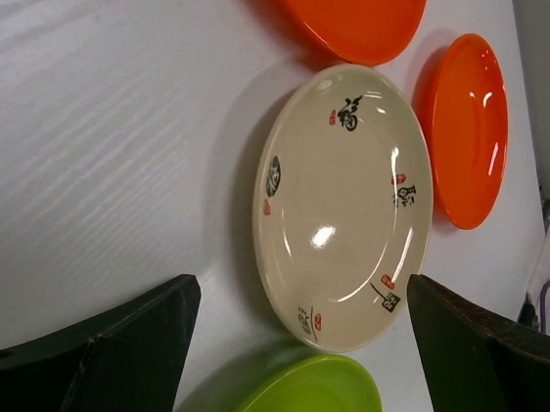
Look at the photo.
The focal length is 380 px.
**Question:** Name the horizontal direction in the image that the cream plate at (343,212) should be moved to align with the gripper.
**Answer:** Left.

**Question:** Which horizontal direction does the orange plate at (464,121) take toward the cream plate at (343,212) in this image, right or left?
**Answer:** Left.

**Question:** Considering only the image's vertical axis, to reach the cream plate at (343,212), which way does the orange plate at (464,121) need to move?
**Answer:** Down.

**Question:** Moving forward 130 millimeters, would the gripper's fingertips stop short of the cream plate at (343,212)? Write 1 for yes and 0 for no.
**Answer:** 0

